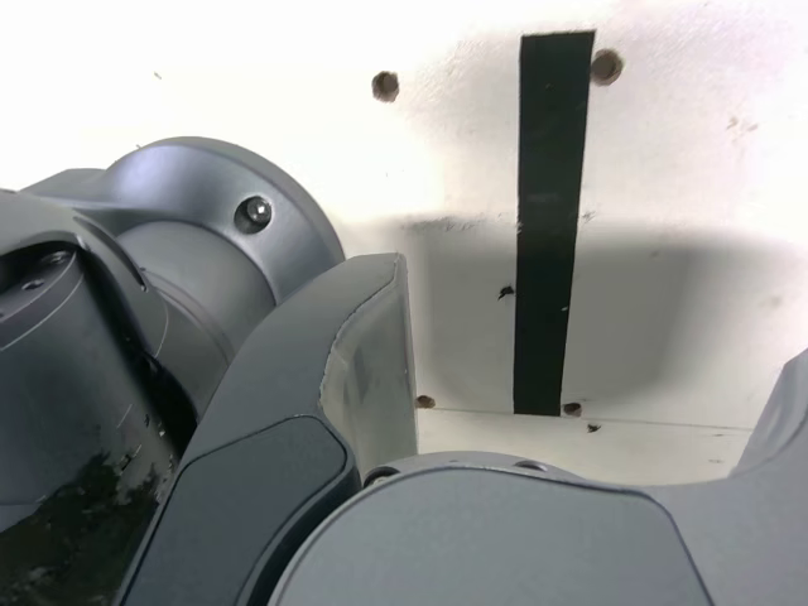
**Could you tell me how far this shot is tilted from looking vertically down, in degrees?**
36

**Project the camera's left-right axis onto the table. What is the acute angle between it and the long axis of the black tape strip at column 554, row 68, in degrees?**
84

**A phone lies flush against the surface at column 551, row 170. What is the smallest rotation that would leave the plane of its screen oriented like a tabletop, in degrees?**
0

